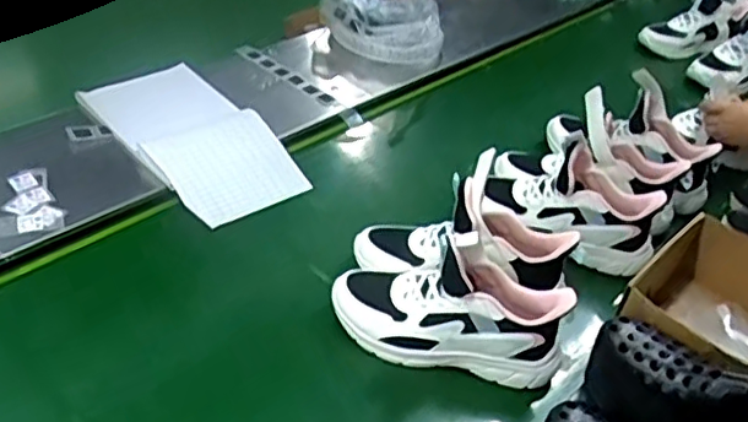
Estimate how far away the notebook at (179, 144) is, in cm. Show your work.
Edge pixels: (76, 92), (311, 187)
Real span across the line of sight ≈ 38.1 cm
Span in pixels = √((311 - 76)² + (187 - 92)²) = 253 px
Focal length ≈ 710 px
Distance = focal length × real span / span in pixels = 710 × 38.1 / 253 = 106.9 cm
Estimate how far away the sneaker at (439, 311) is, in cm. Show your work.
Edge pixels: (334, 280), (561, 327)
Real span across the line of sight ≈ 26.4 cm
Span in pixels = √((561 - 334)² + (327 - 280)²) = 232 px
Distance = focal length × real span / span in pixels = 710 × 26.4 / 232 = 80.8 cm
